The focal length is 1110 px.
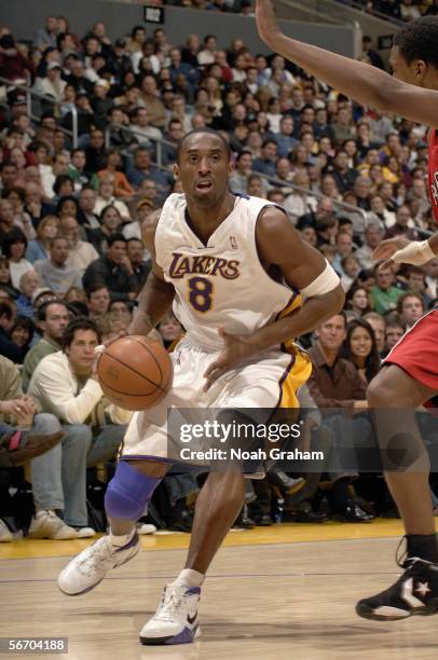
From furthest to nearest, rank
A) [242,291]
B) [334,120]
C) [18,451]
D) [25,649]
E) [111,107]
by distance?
[334,120] > [111,107] > [18,451] > [242,291] > [25,649]

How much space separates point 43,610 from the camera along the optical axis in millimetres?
4281

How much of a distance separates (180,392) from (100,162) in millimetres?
8676

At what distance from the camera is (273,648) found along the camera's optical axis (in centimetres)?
357

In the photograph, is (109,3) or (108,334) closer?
(108,334)

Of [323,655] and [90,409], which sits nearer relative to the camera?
[323,655]

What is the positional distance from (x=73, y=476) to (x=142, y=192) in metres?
5.58

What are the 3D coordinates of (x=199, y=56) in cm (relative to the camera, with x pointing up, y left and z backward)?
(410, 30, -1667)

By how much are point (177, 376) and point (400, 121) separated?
49.3 ft

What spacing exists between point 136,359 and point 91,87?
10.6 m

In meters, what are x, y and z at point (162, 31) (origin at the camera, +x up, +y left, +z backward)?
(4.43, 0.84, -16.52)

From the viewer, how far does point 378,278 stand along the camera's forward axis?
1177 centimetres

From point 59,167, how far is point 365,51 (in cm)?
1012

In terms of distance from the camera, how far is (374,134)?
18.1 metres

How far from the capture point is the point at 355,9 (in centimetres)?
2127

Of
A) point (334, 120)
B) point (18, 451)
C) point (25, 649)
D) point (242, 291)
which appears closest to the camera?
point (25, 649)

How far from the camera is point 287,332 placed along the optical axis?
13.8 ft

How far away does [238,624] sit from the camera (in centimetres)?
407

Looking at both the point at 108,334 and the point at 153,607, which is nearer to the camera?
the point at 153,607

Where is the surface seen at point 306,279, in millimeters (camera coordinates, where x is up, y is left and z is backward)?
(191, -335, -4230)

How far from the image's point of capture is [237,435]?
3.96 metres

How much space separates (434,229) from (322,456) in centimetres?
833

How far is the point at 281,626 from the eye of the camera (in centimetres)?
403
